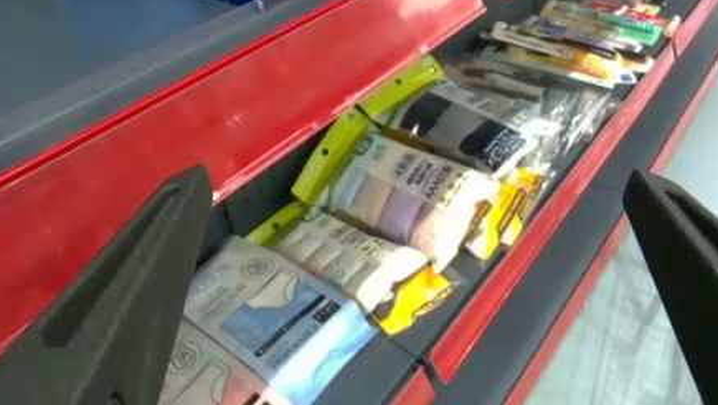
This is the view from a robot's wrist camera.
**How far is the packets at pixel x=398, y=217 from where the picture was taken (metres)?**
0.654 metres

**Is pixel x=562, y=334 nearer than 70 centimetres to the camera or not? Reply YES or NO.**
NO

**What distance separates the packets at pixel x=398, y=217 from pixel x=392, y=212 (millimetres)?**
11 millimetres

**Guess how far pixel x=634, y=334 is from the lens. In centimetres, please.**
113.2 centimetres

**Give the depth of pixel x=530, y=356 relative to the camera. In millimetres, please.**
979 millimetres

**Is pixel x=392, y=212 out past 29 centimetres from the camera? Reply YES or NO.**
YES

